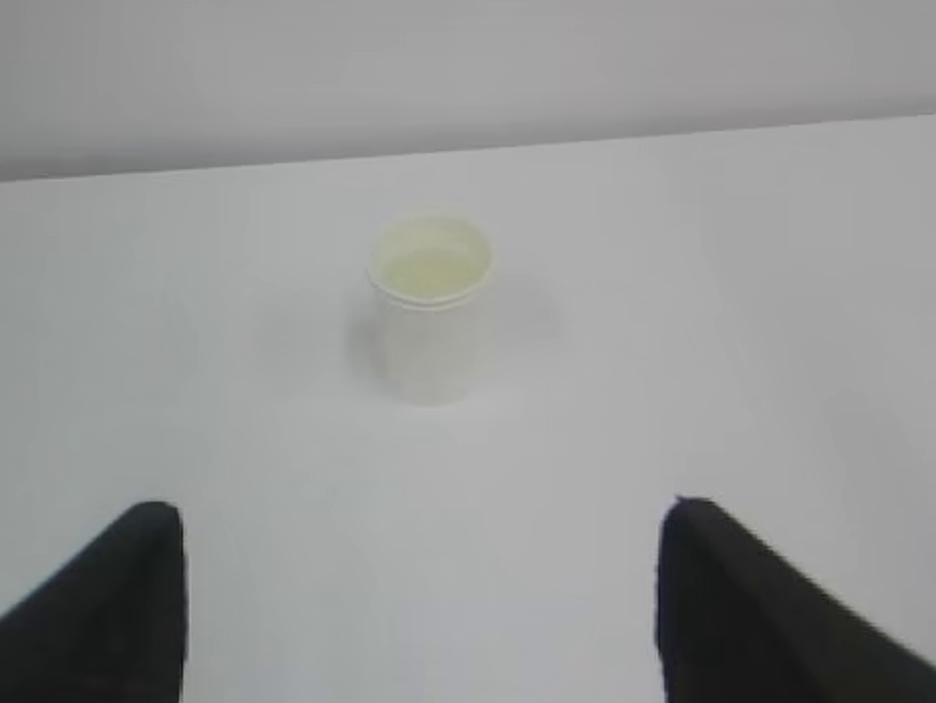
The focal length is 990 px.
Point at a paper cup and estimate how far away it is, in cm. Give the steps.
Pixel: (431, 264)
Edge pixels: (417, 401), (435, 217)
Size in pixels = √((435 − 417)² + (401 − 217)²) = 185 px
Real size ≈ 9.9 cm
Distance = focal length × real size / size in pixels = 990 × 9.9 / 185 = 53.0 cm
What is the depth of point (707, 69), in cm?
75.2
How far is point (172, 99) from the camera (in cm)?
73.3
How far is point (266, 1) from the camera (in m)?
0.681
